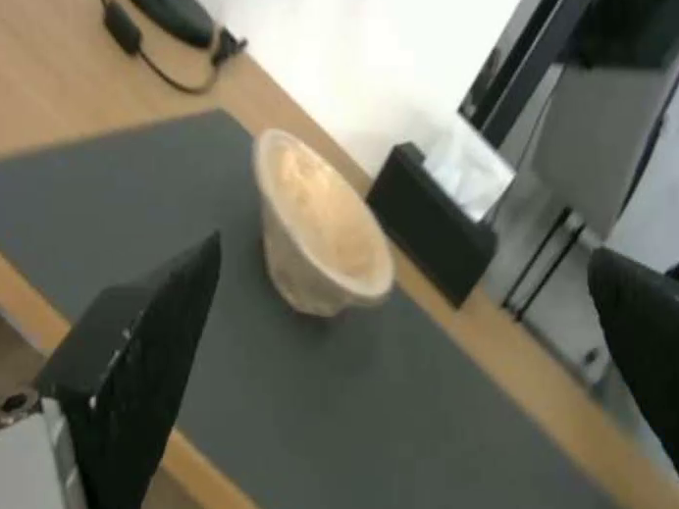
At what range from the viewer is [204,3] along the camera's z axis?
0.933 meters

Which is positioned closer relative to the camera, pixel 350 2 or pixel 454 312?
pixel 454 312

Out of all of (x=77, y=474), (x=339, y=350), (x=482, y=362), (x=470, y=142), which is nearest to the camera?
(x=77, y=474)

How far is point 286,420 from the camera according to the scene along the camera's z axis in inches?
14.11

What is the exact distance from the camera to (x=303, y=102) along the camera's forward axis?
0.923m

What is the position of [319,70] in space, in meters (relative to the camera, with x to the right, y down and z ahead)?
(-0.037, -0.261, 0.904)

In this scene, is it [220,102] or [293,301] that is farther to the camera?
[220,102]

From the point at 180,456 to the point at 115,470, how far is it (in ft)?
0.761

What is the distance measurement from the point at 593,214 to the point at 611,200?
98 mm

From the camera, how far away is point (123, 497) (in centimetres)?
8.8

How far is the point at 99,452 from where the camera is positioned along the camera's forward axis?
8.0 centimetres

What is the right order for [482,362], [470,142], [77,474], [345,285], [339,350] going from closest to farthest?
1. [77,474]
2. [345,285]
3. [339,350]
4. [482,362]
5. [470,142]

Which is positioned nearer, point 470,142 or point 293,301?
point 293,301

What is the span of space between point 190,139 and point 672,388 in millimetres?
527

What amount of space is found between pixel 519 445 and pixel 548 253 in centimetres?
253.9

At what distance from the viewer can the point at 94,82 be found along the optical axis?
0.497m

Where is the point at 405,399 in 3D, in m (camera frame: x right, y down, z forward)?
(0.068, 0.110, 0.479)

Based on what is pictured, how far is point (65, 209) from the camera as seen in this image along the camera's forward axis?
35.8 cm

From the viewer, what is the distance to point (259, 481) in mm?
308

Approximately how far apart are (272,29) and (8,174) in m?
0.639

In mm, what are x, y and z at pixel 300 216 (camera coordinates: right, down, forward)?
(-42, -31, 526)

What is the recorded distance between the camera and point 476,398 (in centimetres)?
58.1

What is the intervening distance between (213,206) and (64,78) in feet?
0.542
